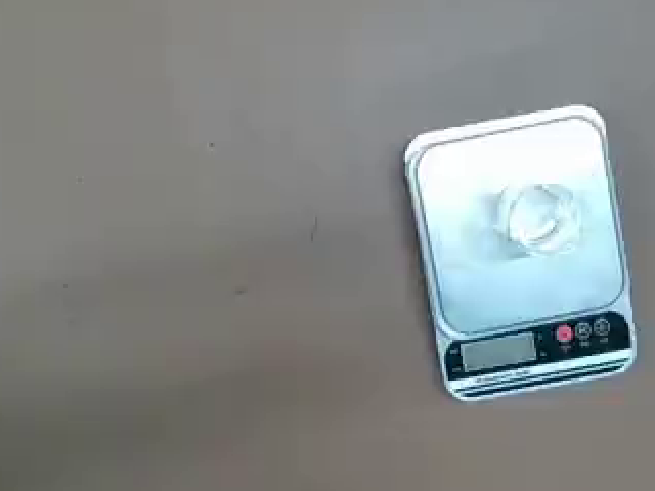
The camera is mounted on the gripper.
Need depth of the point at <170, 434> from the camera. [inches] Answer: Roughly 24.5 inches from the viewpoint.
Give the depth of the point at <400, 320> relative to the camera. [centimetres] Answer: I'd say 60.5 centimetres.
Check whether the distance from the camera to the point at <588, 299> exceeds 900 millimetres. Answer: nope
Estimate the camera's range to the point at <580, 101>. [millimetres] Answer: Somewhere near 580 millimetres.
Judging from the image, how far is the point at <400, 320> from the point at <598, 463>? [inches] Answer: Just about 7.6 inches.
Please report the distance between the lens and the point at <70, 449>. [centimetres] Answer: Around 62.7 centimetres.
